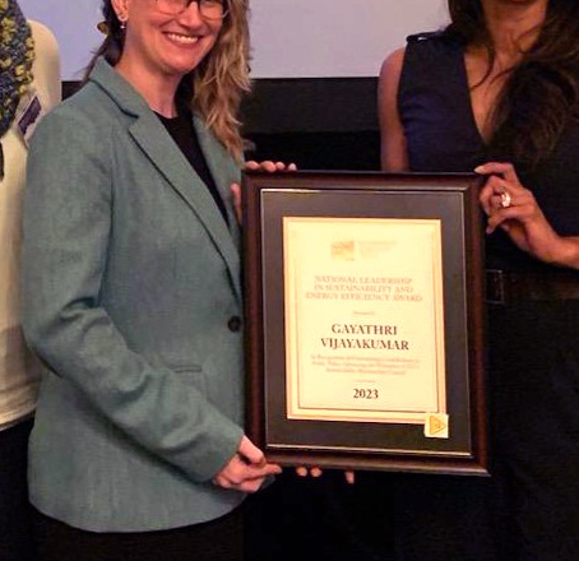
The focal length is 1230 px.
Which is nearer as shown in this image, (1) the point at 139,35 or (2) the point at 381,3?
(1) the point at 139,35

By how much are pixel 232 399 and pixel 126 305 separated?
8.3 inches

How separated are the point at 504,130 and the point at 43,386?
81cm

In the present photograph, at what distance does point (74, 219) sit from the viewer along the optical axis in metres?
1.63

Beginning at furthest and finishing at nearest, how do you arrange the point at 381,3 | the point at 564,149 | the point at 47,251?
the point at 381,3 → the point at 564,149 → the point at 47,251

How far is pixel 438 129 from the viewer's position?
2.03 m

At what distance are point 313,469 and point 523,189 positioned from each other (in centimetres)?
53

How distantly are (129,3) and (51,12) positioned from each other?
1249 millimetres

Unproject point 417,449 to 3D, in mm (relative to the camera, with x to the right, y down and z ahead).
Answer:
(187, 247, 1835)

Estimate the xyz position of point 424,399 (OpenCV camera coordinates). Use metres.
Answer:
(0.20, 0.17, 1.83)

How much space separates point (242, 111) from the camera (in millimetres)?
3075

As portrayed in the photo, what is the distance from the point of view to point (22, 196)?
1906 millimetres

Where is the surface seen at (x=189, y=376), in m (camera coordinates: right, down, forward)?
(-0.14, 0.13, 1.72)

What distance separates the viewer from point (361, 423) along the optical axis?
1.84 metres

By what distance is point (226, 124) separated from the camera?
1838 millimetres

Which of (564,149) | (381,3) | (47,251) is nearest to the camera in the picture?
(47,251)

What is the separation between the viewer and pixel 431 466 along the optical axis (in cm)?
183

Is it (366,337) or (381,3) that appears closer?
(366,337)

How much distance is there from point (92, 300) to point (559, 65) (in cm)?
83

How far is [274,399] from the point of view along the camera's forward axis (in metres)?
1.80

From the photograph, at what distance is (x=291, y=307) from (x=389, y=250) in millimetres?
167

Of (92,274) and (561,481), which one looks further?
(561,481)

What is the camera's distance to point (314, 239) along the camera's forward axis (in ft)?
5.90
